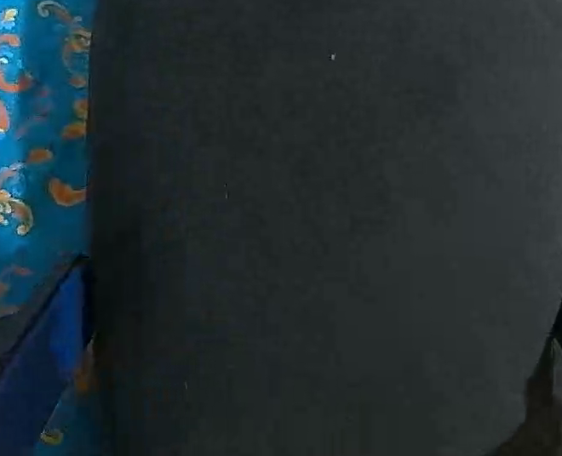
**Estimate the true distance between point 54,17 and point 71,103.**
1.2 inches.

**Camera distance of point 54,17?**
5.9 inches.

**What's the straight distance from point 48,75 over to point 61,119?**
0.6 inches.

